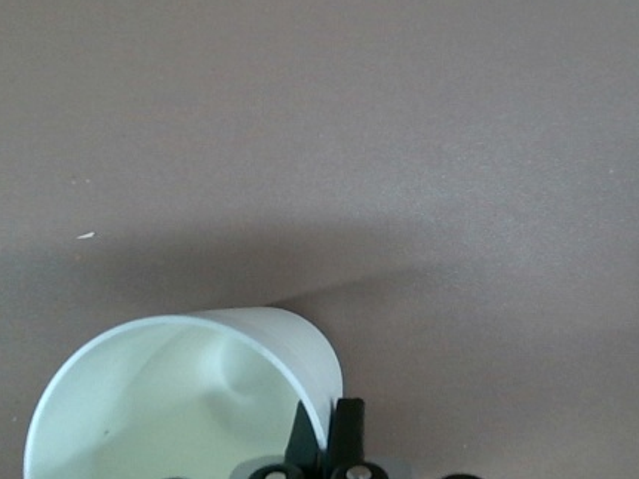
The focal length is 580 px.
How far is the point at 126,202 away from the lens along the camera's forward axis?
223 millimetres

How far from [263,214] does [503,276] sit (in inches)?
3.70

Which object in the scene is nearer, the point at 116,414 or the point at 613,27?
the point at 116,414

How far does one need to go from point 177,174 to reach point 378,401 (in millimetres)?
114

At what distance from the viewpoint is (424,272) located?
8.46 inches

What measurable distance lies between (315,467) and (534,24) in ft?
0.585

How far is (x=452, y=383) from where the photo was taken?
21.4 cm

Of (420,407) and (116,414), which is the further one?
(420,407)

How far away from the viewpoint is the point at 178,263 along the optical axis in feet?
0.727

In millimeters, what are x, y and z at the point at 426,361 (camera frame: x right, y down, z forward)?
(40, 46, 215)

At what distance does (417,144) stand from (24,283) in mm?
158

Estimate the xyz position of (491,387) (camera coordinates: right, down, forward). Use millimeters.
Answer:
(65, 56, 213)

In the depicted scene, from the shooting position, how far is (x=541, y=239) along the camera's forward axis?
0.695 ft

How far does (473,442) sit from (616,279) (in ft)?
0.269

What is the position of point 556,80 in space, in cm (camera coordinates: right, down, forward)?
(9.1, -6.1, 21.2)

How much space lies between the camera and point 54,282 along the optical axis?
22.5 centimetres

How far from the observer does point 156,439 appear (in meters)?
0.182

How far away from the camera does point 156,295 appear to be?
0.729 feet

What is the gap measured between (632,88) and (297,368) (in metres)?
0.169

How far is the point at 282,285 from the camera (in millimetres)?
219

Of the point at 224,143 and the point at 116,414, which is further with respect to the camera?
the point at 224,143
